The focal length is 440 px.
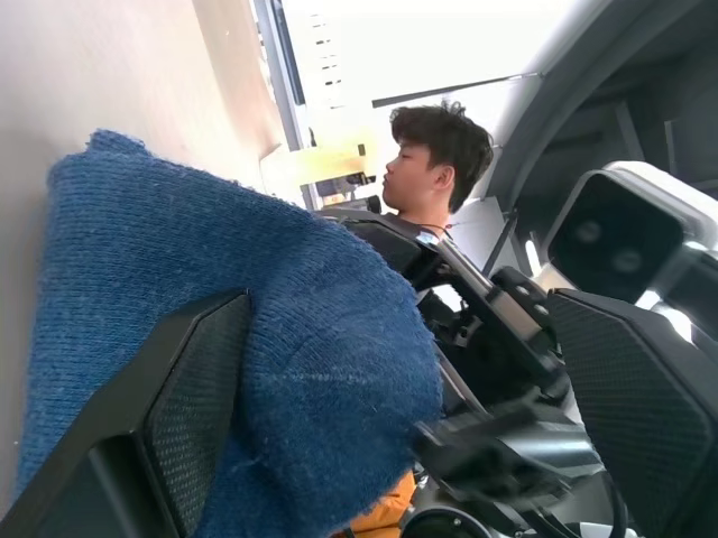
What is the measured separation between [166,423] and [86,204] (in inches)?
2.05

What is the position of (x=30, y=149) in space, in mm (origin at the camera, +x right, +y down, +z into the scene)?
(-69, -26, 91)

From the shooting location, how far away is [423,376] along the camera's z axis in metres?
0.10

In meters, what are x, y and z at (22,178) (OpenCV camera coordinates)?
(-0.067, -0.019, 0.087)

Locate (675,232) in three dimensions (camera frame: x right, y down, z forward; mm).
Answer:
(91, -11, 126)

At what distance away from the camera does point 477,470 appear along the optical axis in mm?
98

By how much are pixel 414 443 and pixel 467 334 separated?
6.9 centimetres

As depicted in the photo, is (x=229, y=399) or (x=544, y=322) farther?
(x=544, y=322)

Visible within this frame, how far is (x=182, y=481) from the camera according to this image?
0.07 metres

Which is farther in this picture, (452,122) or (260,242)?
(452,122)

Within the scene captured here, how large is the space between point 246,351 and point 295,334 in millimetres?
11

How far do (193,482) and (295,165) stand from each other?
38.7 cm

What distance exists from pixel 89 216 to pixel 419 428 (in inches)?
3.24

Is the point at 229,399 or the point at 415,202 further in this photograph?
the point at 415,202

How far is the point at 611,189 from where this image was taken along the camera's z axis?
0.14 m

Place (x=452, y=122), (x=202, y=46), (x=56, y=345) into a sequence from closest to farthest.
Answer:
(x=56, y=345)
(x=202, y=46)
(x=452, y=122)

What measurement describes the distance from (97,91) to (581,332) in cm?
14.5

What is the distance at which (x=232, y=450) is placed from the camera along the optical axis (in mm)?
94

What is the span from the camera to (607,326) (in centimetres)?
7.6

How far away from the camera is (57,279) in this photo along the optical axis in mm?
85

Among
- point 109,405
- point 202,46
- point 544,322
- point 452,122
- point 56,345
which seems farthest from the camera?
point 452,122

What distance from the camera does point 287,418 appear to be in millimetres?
93

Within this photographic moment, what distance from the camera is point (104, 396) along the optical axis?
0.204 ft
